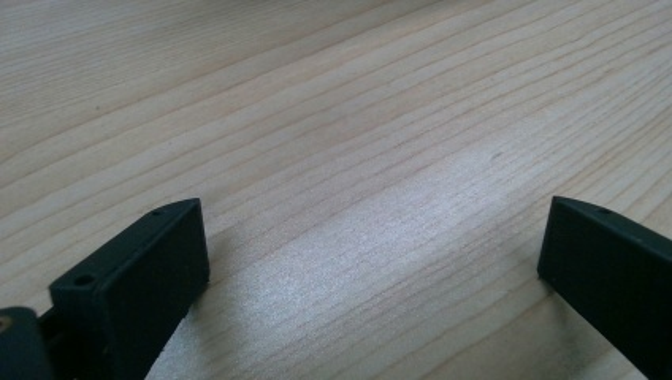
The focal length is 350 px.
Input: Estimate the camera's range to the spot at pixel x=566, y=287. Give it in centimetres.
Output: 8.7 centimetres
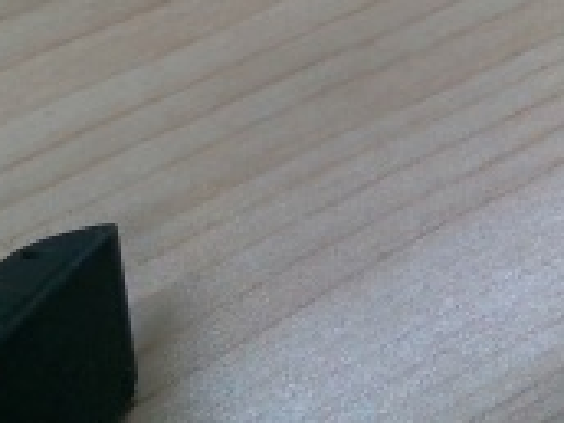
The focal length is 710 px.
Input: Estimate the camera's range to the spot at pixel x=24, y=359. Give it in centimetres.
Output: 7.5 centimetres
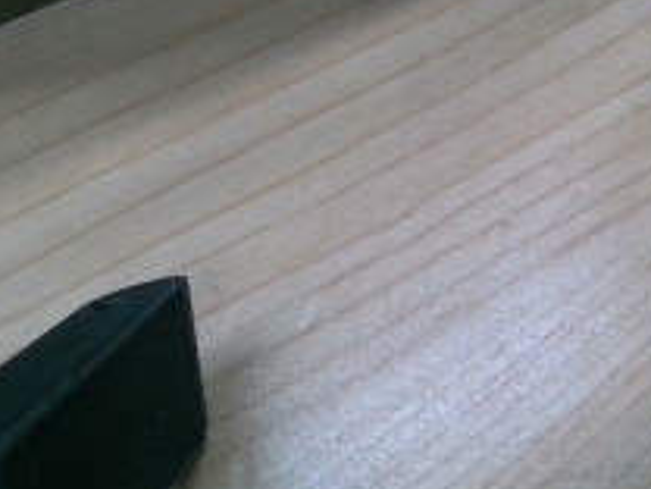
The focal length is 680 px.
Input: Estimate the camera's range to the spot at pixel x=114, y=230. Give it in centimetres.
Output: 13.1 centimetres
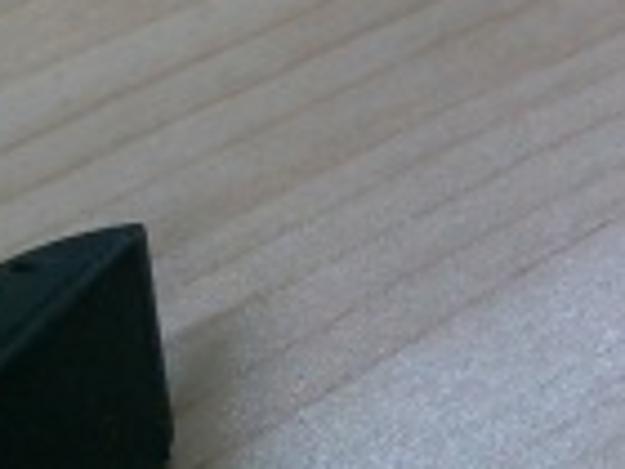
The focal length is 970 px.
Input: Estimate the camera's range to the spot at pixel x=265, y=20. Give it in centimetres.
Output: 16.3 centimetres
